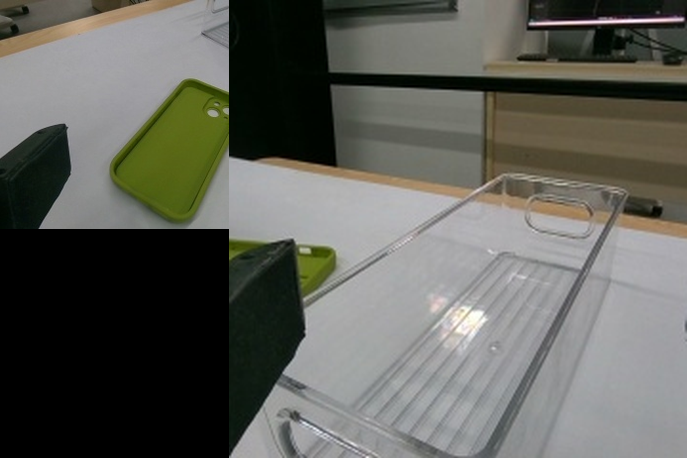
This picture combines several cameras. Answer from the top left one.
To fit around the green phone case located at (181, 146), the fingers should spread 8 centimeters.
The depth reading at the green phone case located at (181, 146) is 20 centimeters.
